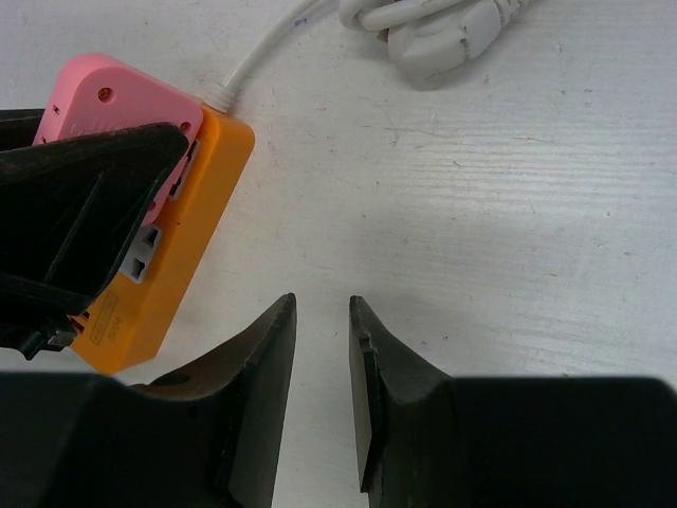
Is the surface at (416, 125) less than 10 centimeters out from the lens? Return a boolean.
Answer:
False
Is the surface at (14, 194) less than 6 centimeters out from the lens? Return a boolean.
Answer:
False
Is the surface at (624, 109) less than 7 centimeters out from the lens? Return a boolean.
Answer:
False
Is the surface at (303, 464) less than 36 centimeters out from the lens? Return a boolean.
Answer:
True
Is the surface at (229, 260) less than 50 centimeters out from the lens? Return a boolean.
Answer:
True
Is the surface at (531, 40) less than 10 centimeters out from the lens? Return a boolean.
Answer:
False
